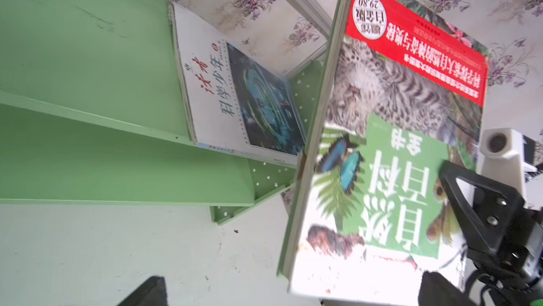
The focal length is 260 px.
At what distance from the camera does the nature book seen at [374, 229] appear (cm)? 23 cm
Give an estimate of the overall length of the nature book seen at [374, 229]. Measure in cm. 26 cm
